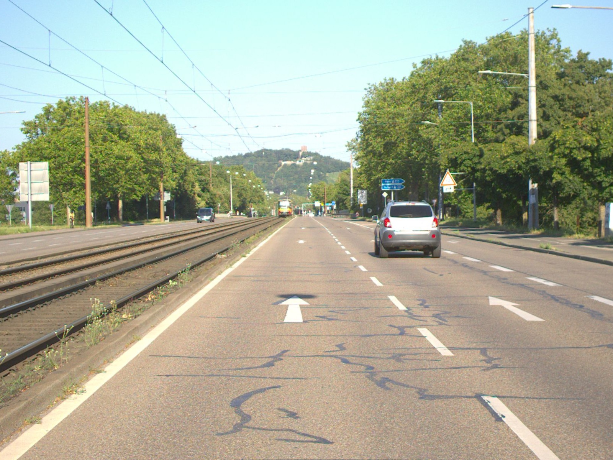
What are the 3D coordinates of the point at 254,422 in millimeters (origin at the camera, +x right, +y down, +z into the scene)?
(-356, 1323, 9097)

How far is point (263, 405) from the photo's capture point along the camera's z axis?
9.92m

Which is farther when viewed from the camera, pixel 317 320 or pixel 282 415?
pixel 317 320

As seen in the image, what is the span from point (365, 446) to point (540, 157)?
53.7 meters

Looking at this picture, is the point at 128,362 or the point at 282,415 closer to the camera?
the point at 282,415

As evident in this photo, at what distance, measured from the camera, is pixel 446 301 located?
2031 centimetres

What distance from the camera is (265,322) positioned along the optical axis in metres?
16.9

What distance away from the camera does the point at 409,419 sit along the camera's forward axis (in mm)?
9343

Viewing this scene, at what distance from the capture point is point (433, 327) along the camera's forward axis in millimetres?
16222

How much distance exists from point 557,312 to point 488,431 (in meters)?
10.1

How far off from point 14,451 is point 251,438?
1498 mm

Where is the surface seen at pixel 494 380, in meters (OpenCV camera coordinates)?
(1.64, 1.30, 11.40)

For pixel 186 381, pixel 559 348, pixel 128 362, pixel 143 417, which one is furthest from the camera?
pixel 559 348

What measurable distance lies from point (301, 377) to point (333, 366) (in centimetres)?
93

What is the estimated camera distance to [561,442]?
8.49m

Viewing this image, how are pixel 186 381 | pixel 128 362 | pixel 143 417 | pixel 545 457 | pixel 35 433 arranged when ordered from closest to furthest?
pixel 545 457 < pixel 35 433 < pixel 143 417 < pixel 186 381 < pixel 128 362

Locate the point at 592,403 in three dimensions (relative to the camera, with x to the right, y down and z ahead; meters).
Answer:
(2.18, 1.32, 9.99)

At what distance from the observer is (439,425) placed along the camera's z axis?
912 centimetres

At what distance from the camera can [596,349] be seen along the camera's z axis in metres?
13.9

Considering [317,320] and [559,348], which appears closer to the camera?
[559,348]

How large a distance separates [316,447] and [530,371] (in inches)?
171

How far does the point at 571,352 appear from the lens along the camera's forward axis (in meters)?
13.5

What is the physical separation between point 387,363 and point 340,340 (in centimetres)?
201
